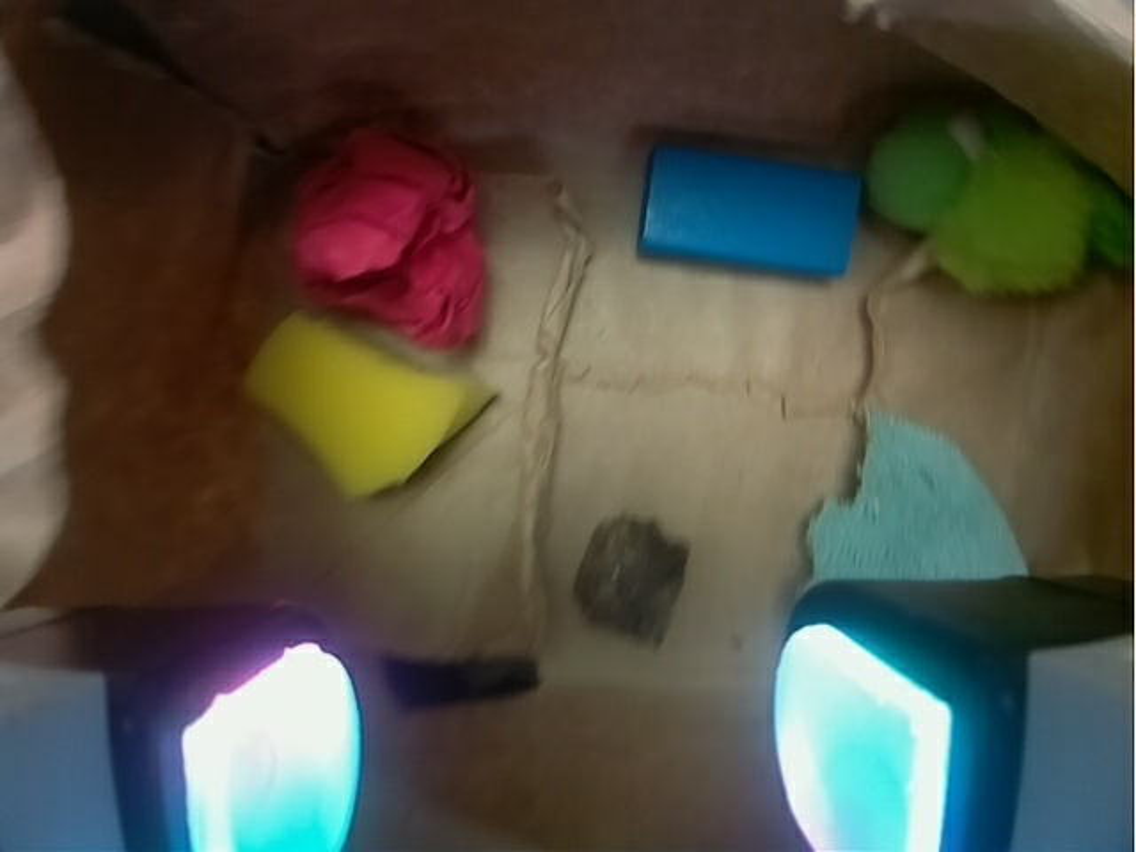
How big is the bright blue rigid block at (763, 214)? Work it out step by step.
Real size ≈ 6.1 cm
Opposite edges: (646, 199), (855, 226)
Size in pixels = √((855 − 646)² + (226 − 199)²) = 211 px
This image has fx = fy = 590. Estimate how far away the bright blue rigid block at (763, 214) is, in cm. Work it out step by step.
Distance = focal length × real size ÷ size in pixels = 590 × 6.1 ÷ 211 = 17.1 cm
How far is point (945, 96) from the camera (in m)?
0.140
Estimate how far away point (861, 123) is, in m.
0.162
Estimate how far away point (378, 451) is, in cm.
16.4
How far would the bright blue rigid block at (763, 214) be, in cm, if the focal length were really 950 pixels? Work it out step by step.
Distance = focal length × real size ÷ size in pixels = 950 × 6.1 ÷ 211 = 27.5 cm
